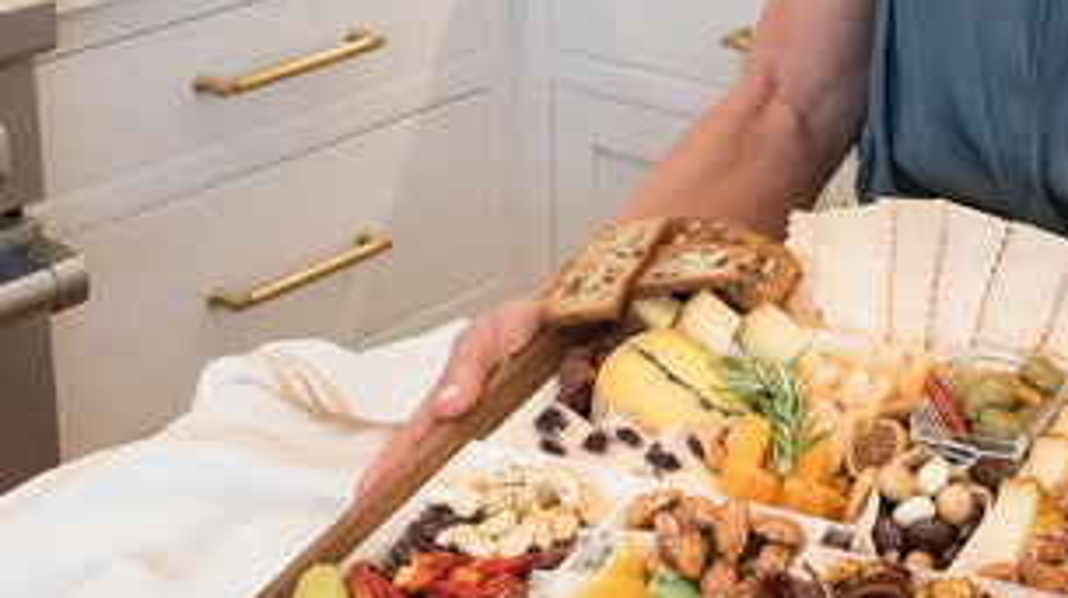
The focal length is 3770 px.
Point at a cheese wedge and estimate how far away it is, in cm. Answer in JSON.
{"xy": [663, 386], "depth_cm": 160.9}
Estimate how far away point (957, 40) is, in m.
1.821
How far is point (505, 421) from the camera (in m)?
1.607
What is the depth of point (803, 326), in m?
1.690
